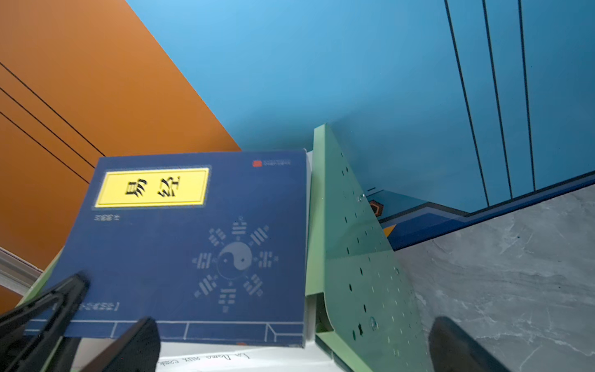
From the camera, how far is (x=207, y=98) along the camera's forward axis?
0.388 meters

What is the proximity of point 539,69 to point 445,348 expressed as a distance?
0.428 m

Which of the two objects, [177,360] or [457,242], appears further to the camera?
[457,242]

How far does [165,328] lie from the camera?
176 mm

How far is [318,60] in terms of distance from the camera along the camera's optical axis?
1.164ft

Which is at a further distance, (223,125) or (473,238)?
(473,238)

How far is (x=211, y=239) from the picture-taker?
0.199m

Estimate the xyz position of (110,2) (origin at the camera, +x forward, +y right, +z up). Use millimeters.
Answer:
(314, -221, 203)

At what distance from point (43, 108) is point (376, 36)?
0.480 m

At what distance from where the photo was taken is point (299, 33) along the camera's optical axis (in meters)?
0.335

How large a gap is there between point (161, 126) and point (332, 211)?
32.3 centimetres

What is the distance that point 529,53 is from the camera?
35.0cm

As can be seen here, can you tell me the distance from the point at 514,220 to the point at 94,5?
2.250 ft

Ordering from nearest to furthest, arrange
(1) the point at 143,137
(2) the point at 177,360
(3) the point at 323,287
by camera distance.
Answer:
1. (3) the point at 323,287
2. (2) the point at 177,360
3. (1) the point at 143,137

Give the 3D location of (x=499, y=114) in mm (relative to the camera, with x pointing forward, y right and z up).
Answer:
(403, 291, 97)

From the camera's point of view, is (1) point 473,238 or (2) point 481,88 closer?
(2) point 481,88

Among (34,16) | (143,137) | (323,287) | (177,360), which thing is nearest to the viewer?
(323,287)

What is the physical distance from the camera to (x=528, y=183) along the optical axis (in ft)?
1.565

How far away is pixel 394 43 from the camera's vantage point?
342 millimetres

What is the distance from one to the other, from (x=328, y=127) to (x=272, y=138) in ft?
0.511

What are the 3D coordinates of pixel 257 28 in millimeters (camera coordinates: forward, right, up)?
(332, -50, 181)

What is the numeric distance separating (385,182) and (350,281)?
30.4 cm

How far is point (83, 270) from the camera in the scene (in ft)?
0.667
